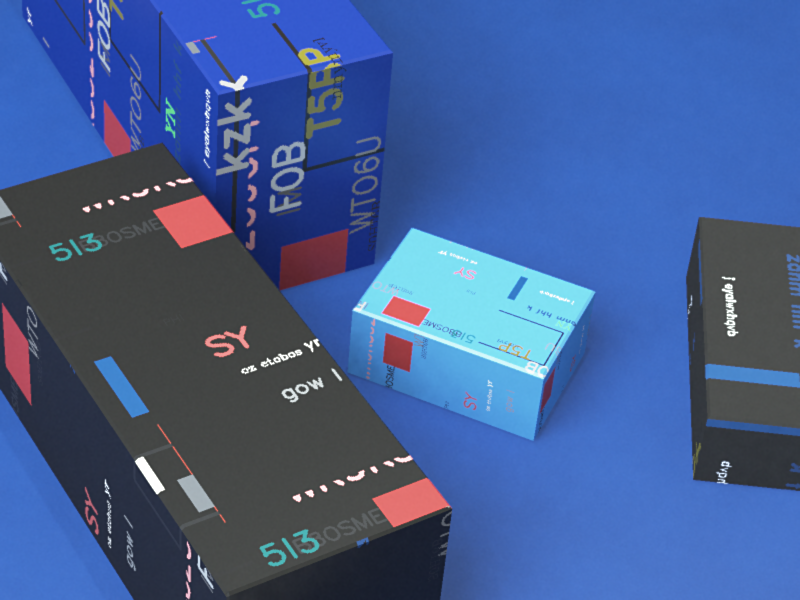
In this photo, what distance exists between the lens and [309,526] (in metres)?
0.586

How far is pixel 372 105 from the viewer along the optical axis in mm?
709

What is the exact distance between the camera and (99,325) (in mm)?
637

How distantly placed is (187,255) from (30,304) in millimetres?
50

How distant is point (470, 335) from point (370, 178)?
7.0 cm

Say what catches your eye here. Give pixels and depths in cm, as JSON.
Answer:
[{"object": "box", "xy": [470, 333], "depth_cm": 69.3}]

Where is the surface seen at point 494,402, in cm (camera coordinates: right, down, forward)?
(3.0, 3.2, 69.7)

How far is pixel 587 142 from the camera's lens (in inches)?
32.19

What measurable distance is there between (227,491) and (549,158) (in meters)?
0.259

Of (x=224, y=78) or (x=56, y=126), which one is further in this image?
(x=56, y=126)

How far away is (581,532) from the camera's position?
2.210ft

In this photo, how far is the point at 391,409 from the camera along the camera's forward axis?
0.707 meters

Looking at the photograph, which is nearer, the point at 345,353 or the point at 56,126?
the point at 345,353

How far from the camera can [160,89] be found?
2.373 ft

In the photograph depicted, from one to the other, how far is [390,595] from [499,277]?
0.143 meters

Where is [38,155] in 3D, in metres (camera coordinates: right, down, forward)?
(-0.128, -0.051, 0.788)

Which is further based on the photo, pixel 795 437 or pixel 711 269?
pixel 711 269

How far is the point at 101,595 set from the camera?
64.1 centimetres
